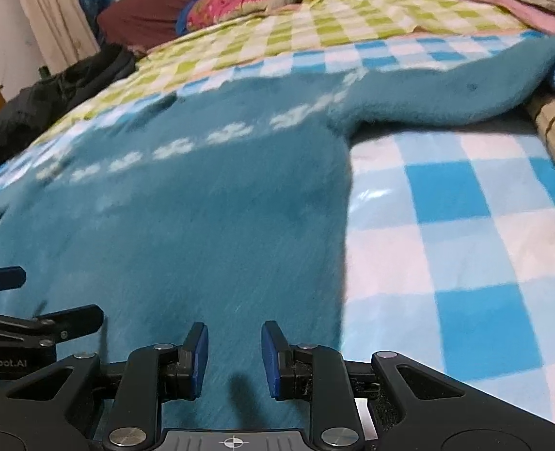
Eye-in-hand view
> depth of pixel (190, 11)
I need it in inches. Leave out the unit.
68.7
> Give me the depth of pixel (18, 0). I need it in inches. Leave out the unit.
68.2
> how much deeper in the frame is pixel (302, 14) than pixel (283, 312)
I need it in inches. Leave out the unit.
28.1
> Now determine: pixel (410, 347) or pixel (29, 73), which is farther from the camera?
pixel (29, 73)
